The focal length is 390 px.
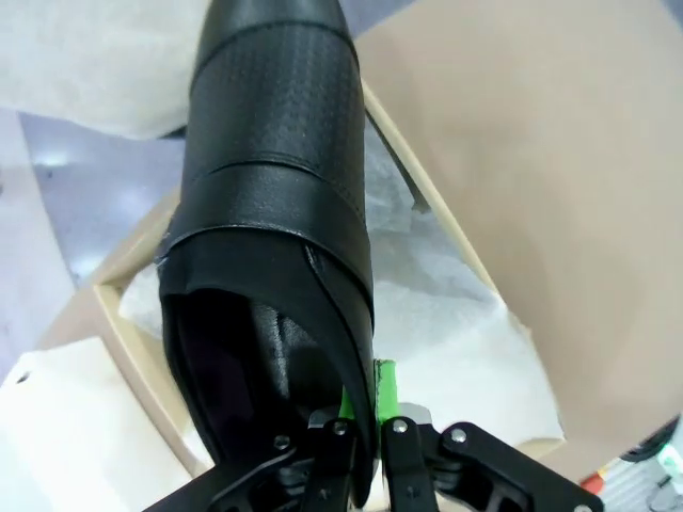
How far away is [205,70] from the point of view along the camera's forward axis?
0.128 meters

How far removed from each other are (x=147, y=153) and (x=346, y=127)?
5.769 feet

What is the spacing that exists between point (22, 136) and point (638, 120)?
294.8cm

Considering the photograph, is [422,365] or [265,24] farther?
[422,365]

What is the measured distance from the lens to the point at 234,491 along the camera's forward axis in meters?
0.081

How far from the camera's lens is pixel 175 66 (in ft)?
1.280

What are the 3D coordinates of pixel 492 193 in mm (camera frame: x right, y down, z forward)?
(152, -71, 365)

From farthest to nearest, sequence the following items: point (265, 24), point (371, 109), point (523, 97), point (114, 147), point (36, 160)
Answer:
1. point (36, 160)
2. point (114, 147)
3. point (523, 97)
4. point (371, 109)
5. point (265, 24)

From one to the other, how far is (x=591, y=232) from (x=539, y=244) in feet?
0.205

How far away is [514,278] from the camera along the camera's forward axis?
1.216ft

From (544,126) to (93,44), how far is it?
0.473 m

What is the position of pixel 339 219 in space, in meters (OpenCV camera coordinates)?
(0.000, -0.013, 0.109)

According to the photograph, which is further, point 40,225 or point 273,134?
point 40,225

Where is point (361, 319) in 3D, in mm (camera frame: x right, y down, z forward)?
(6, 15, 106)

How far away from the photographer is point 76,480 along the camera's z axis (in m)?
0.359

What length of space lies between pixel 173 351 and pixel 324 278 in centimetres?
5.9

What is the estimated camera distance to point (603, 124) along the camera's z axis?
32.3 cm

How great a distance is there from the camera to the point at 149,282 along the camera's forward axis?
37.0cm

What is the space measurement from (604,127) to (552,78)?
0.076 m

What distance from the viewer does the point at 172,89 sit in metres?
0.419

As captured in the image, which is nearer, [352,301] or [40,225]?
[352,301]

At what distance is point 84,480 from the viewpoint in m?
0.363

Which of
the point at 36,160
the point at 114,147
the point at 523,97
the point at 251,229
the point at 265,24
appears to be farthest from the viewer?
the point at 36,160
